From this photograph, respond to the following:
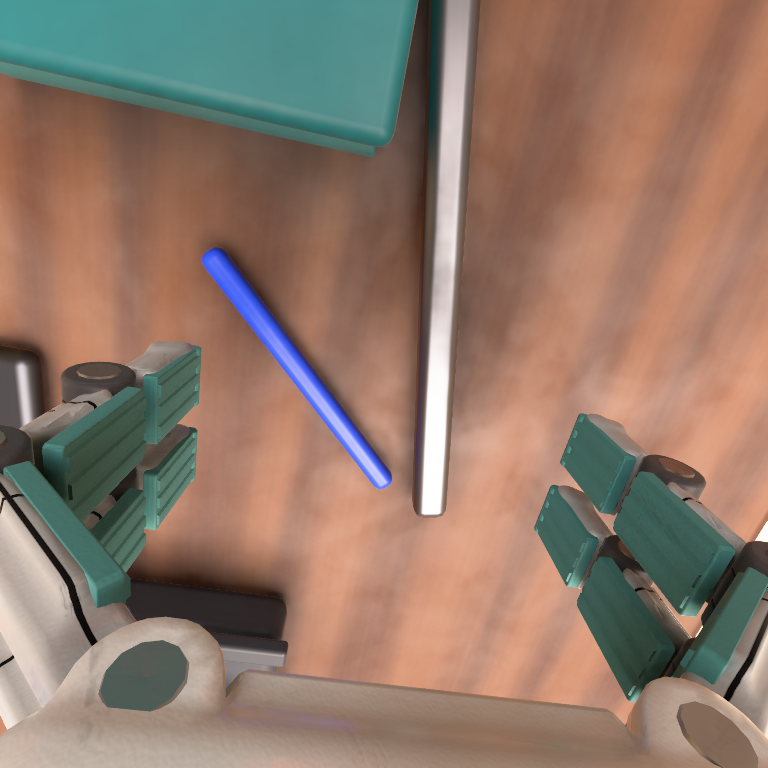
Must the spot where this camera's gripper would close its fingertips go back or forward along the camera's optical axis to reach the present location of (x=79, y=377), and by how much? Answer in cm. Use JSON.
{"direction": "back", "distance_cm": 4.9}

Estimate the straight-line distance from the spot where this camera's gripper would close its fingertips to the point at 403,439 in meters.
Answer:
0.07

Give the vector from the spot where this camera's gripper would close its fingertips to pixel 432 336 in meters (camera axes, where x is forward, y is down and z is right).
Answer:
(0.030, -0.039, 0.020)

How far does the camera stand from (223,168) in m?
0.17

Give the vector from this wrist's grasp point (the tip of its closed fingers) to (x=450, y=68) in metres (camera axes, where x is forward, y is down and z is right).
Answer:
(-0.003, -0.123, 0.022)

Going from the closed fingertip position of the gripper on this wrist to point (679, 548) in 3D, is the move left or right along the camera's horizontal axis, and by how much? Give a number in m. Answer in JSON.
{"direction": "right", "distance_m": 0.065}

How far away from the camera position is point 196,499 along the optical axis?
0.22 meters

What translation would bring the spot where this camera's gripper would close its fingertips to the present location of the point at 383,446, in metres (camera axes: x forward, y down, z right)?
(0.066, 0.010, 0.000)

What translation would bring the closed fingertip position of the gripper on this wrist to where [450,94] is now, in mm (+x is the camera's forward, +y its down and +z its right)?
(0, -117, 22)

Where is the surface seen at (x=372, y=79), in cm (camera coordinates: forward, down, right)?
(11.2, -7.7, -0.3)

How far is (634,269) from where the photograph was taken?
185 mm

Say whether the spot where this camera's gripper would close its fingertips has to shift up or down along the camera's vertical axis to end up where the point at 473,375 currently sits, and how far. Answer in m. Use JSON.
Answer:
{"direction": "up", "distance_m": 0.024}

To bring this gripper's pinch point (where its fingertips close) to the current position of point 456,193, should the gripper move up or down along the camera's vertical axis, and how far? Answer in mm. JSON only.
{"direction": "up", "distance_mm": 88}

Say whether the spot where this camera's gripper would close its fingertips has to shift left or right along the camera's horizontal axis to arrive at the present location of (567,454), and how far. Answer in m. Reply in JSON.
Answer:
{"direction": "right", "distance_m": 0.061}

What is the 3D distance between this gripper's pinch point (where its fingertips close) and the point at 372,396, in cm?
5.8

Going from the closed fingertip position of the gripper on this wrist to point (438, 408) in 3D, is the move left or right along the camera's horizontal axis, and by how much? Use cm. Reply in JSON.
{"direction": "right", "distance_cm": 2.3}

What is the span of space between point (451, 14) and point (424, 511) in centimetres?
18.9

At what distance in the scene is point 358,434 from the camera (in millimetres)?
202
